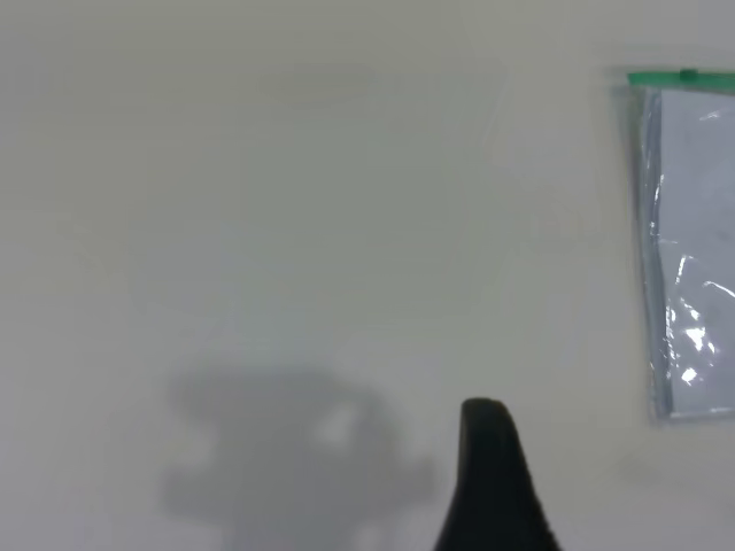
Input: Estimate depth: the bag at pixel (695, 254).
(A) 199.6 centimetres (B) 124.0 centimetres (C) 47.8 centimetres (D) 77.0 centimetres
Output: (C)
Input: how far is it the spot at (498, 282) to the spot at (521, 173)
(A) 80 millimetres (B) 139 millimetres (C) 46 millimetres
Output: (A)
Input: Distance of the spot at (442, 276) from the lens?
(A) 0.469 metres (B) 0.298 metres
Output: (A)
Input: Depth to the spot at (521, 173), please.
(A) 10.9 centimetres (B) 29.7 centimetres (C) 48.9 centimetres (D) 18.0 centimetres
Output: (C)
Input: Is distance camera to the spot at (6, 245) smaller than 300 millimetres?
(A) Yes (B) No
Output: (B)
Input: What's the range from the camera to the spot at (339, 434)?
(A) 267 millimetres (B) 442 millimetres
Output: (B)
